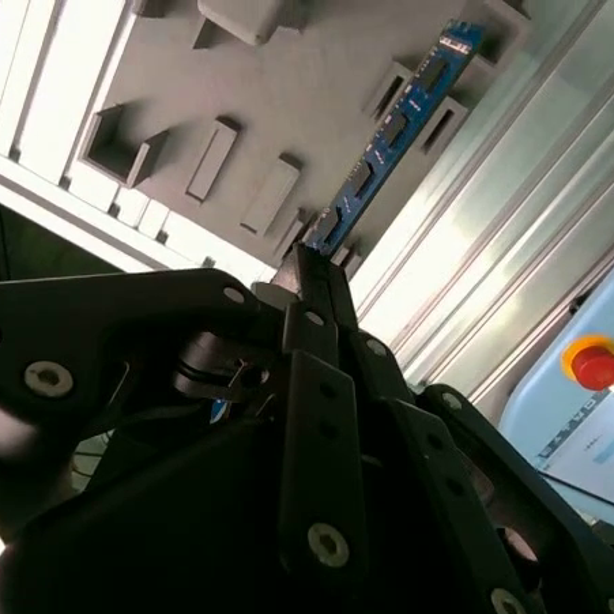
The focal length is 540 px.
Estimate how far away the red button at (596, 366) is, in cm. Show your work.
Actual span ≈ 2.9 cm
Edges: (587, 347), (606, 386)
Span in the image = √((606 − 587)² + (386 − 347)²) = 43 px
Depth = focal length × actual span ÷ span in the image = 540 × 2.9 ÷ 43 = 36.4 cm
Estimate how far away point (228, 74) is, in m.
0.34
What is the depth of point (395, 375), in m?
0.12
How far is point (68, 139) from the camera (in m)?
0.38
